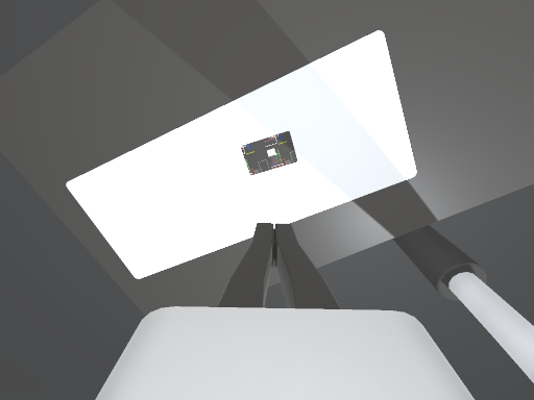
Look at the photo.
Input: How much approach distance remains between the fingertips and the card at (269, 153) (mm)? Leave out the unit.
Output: 280
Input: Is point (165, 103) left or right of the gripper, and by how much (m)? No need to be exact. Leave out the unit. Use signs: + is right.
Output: -0.17
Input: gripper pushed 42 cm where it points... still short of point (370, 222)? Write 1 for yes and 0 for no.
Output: 0
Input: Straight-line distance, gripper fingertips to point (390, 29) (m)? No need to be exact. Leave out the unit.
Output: 0.37
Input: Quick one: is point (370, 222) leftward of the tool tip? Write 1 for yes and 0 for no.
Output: 0
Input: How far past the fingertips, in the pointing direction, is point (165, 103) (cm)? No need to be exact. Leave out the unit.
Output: 29
